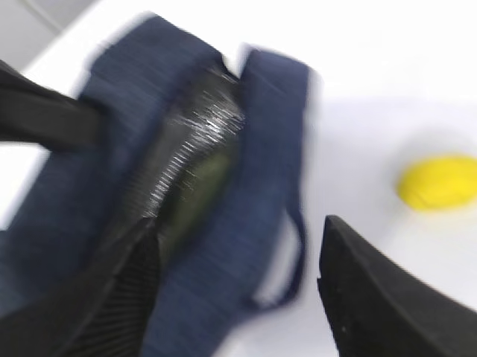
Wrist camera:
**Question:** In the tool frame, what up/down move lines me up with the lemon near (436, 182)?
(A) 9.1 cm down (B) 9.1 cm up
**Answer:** (A) 9.1 cm down

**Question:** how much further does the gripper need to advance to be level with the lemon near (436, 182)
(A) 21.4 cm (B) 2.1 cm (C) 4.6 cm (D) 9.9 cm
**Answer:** (A) 21.4 cm

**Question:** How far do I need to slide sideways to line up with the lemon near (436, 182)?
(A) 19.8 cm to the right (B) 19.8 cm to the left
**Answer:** (A) 19.8 cm to the right

